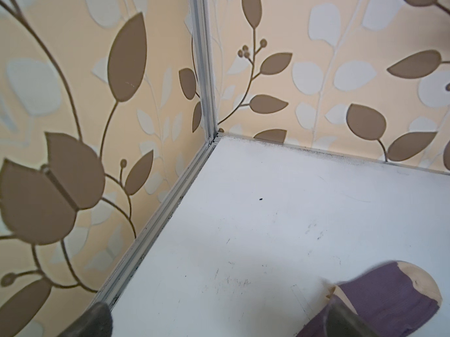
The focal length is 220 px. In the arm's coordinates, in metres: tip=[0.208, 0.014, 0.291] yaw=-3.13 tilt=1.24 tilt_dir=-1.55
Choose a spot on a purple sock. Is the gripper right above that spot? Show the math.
Purple sock: at (382, 301)
Spot straight below the gripper: below the picture
Error right in the picture ≈ 0.257 m
Error up in the picture ≈ 0.097 m
Picture right, in the arm's axes = (cos(yaw), sin(yaw)) = (cos(-3.13), sin(-3.13)) = (-1.000, -0.012)
Picture up, in the arm's axes = (-sin(yaw), cos(yaw)) = (0.012, -1.000)
Move = error right × picture right + error up × picture up = 0.257 × (-1.000, -0.012) + 0.097 × (0.012, -1.000) = (-0.256, -0.100) m
Goal = tip + move = (0.208, 0.014) + (-0.256, -0.100) = (-0.048, -0.086) m
Distance to move = √((-0.256)² + (-0.100)²) = 0.275 m
Lined up (within 0.02 m)? 0.275 ≥ 0.02, so no
